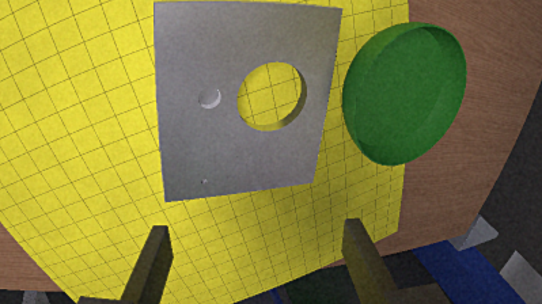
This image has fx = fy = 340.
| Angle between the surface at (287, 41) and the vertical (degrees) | 90° |
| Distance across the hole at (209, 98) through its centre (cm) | 1.4 cm |
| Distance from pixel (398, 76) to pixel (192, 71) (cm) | 15.9 cm |
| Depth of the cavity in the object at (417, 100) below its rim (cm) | 2.3 cm |
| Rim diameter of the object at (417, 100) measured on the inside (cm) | 11.5 cm |
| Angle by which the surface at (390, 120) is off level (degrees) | 0° |
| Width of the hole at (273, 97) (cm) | 4.9 cm |
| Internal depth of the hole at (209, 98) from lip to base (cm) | 0.6 cm |
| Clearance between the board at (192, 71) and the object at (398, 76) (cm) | 1.1 cm |
